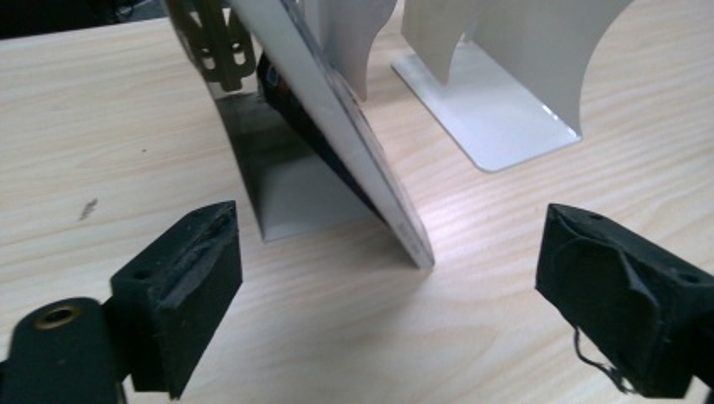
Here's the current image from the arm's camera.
Ranking the surface at (29, 100) and the surface at (445, 325) by depth, the farther comes out as the surface at (29, 100).
Ranking the surface at (442, 226) and the surface at (659, 165) by depth, the farther comes out as the surface at (659, 165).
Ranking the surface at (374, 298) and the surface at (413, 31) by depth, the farther comes out as the surface at (413, 31).
Seen from the camera, the surface at (428, 281) lies at a depth of 7.5 inches.
The surface at (29, 100) and the surface at (659, 165) are 17.7 inches apart.
distance from the surface at (442, 226) to the surface at (428, 281) is roughly 1.4 inches
